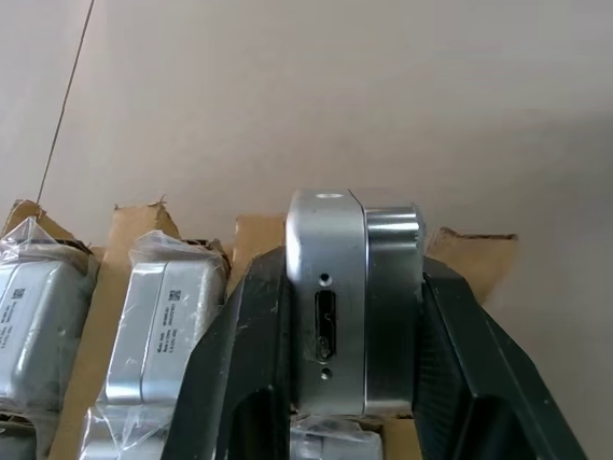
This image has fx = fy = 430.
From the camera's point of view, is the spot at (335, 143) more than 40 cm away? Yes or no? No.
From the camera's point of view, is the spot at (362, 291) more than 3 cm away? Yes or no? Yes.
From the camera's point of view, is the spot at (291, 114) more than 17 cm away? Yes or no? Yes.
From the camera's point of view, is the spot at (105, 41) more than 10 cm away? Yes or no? Yes.
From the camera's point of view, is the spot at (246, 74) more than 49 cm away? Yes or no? No.
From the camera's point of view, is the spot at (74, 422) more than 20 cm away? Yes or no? No.
